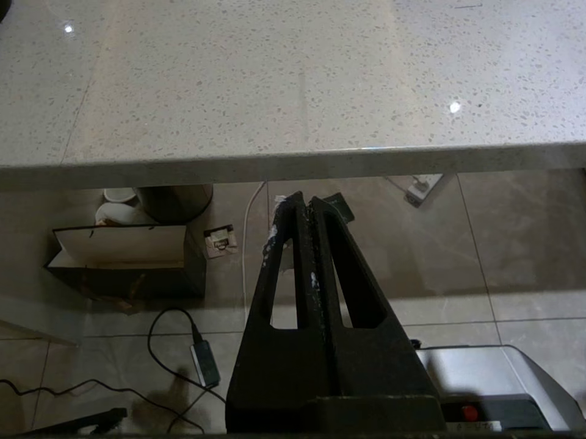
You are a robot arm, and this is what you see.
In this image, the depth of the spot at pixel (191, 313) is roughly 110 cm.
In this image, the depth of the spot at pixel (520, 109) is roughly 33 cm.
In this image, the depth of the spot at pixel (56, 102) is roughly 32 cm.
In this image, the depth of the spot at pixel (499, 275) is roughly 118 cm.
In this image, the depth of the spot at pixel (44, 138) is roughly 31 cm.
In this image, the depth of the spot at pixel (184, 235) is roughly 95 cm.
